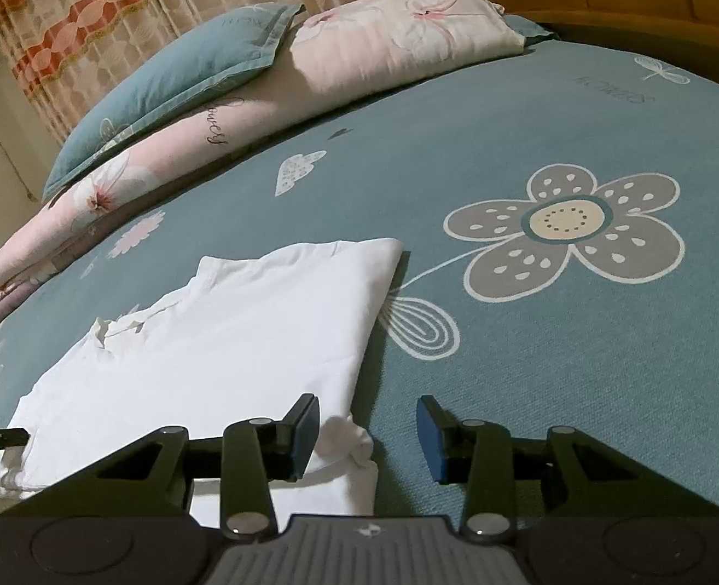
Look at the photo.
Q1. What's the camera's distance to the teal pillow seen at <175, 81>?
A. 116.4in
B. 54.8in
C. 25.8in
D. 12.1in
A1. C

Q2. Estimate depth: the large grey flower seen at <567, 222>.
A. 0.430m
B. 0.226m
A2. B

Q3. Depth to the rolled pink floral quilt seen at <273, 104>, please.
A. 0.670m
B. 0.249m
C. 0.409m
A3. A

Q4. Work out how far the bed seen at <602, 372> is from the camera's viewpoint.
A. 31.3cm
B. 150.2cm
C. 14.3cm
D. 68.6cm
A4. C

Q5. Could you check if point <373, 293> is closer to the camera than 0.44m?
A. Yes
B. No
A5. A

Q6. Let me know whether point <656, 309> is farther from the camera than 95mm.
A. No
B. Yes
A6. B

